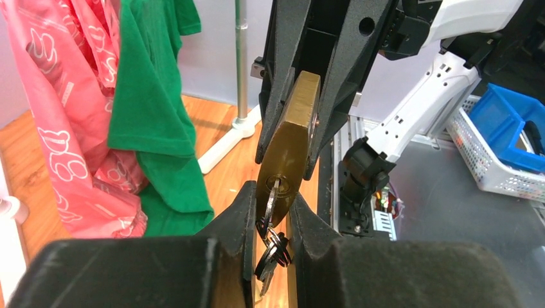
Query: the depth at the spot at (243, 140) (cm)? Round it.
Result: 69cm
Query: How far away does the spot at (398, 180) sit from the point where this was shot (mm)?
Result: 673mm
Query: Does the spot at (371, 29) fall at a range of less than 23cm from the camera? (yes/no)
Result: yes
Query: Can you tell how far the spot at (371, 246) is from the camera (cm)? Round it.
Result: 3cm
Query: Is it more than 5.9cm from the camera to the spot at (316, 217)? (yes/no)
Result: yes
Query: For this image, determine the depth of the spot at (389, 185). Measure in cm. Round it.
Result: 66cm
